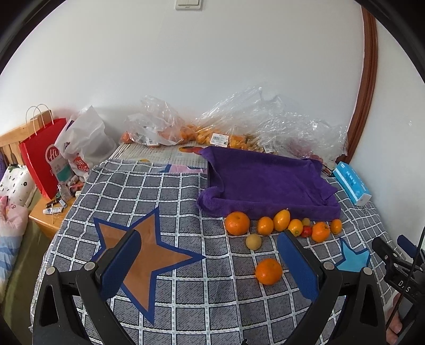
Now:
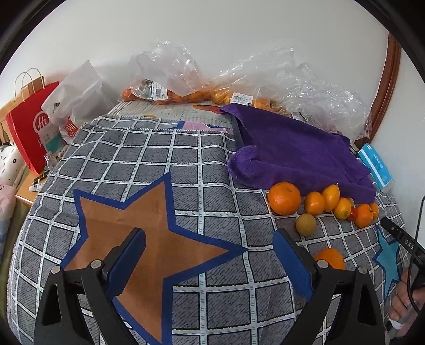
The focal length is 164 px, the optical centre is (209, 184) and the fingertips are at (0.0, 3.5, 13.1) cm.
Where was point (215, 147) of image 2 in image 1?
[190, 187]
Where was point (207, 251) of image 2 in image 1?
[179, 257]
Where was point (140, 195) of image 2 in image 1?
[139, 222]
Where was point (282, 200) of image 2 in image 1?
[233, 225]
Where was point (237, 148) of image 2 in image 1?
[207, 187]
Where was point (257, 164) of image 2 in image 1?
[215, 200]
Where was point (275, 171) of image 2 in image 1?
[229, 204]
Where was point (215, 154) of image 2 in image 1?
[190, 193]
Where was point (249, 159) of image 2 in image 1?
[209, 197]
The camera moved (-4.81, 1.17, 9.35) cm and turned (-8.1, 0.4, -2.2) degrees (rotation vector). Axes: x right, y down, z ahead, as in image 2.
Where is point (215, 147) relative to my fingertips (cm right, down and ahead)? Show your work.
In image 1: (190, 187)
Lens distortion: small
Without the rotation = (190, 187) rotated by (8.1, -0.4, 2.2) degrees = (189, 163)
Disparity in x = 189 - 215 = -26 px
Pixels from centre = 189 - 209 = -20 px
Depth = (focal length × move right - pixels from centre × move ahead) / disparity = (164 × (-4.81) - (-20) × 9.35) / (-26) = (-788.84 - (-187)) / (-26) = -601.84 / (-26) = 23.1 cm
Right of the camera ≈ 0.7 cm
Down from the camera ≈ -5.3 cm
From the fingertips = (right, down, depth) - fingertips = (0.7, -5.3, 23.1) - (0.0, 3.5, 13.1) = (0.7, -8.8, 10.0) cm
Between the fingers? no
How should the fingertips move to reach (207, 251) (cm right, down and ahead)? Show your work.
In image 1: (179, 257)
Lens distortion: too large to triangulate
Depth by eye ≈ 13.9 cm
Right of the camera ≈ -0.2 cm
Down from the camera ≈ 6.1 cm
From the fingertips = (right, down, depth) - fingertips = (-0.2, 6.1, 13.9) - (0.0, 3.5, 13.1) = (-0.2, 2.6, 0.8) cm
Between the fingers? no
